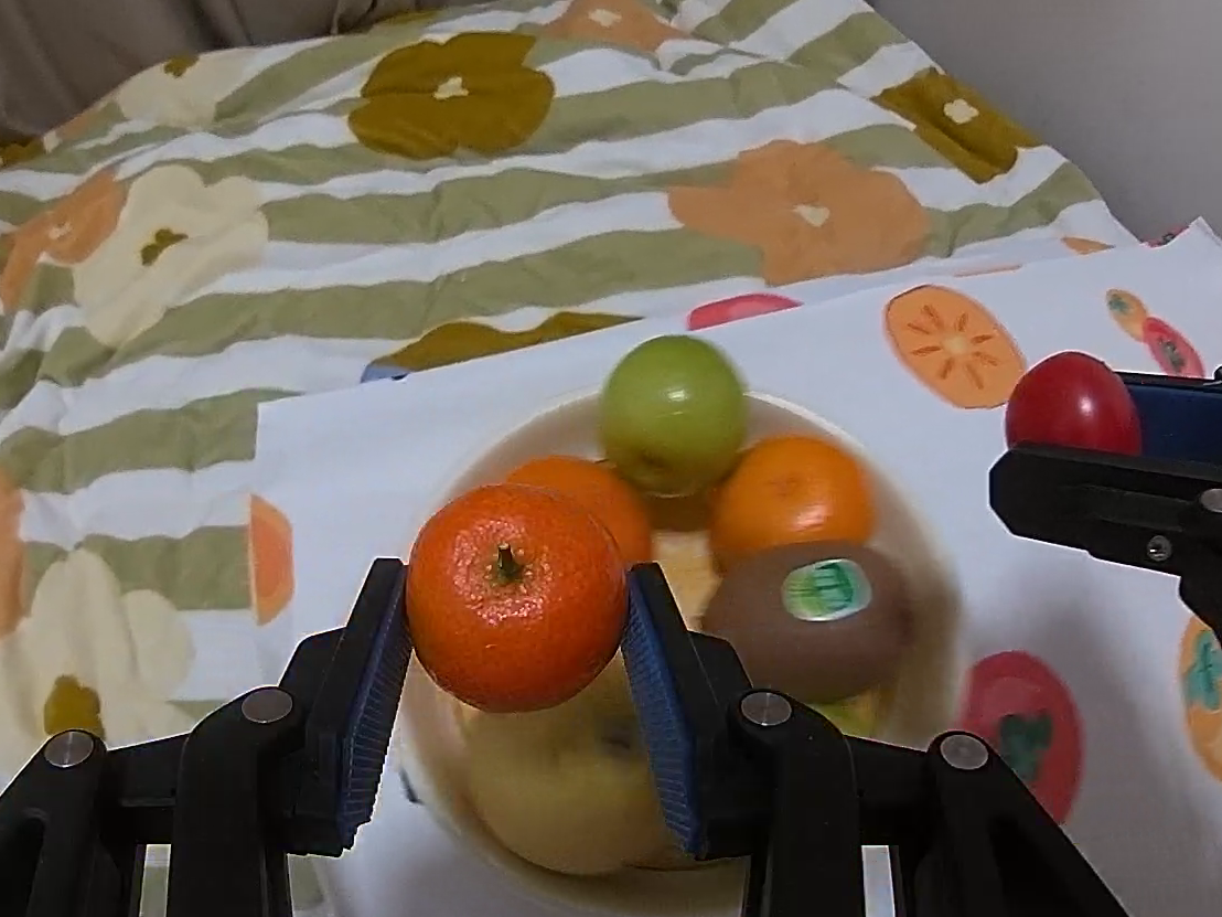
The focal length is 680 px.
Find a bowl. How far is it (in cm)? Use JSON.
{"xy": [934, 630], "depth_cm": 19.3}
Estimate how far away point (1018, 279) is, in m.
0.328
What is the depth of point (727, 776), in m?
0.069
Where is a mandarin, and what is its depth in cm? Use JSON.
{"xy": [516, 598], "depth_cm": 9.9}
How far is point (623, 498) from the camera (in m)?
0.215
